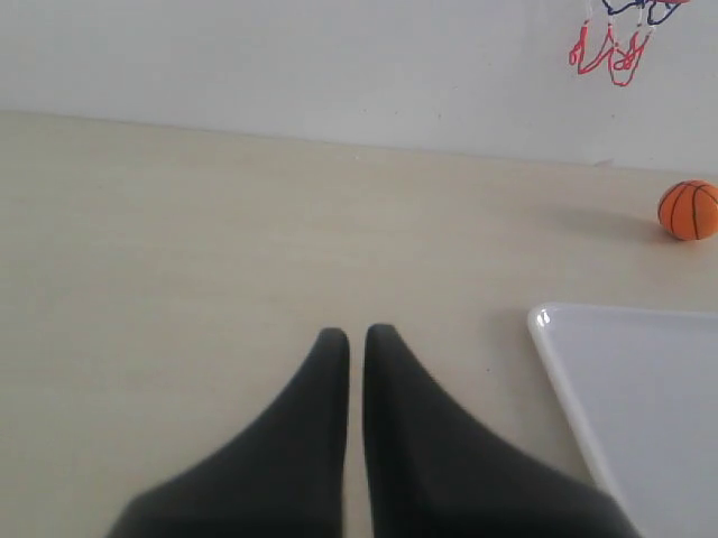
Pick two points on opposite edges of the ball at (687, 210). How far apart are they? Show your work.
Real size ≈ 5.8 cm
Opposite edges: (687, 181), (687, 240)
Size in the image = 240 - 181 = 59 px
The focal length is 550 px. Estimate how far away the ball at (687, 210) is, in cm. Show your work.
Distance from the camera = focal length * real size / size in the image = 550 * 5.8 / 59 = 54.1 cm
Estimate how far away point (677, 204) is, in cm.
54.2
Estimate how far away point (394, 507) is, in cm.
6.7
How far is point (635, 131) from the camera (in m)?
0.678
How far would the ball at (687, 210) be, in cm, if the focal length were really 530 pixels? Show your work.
Distance from the camera = focal length * real size / size in the image = 530 * 5.8 / 59 = 52.1 cm
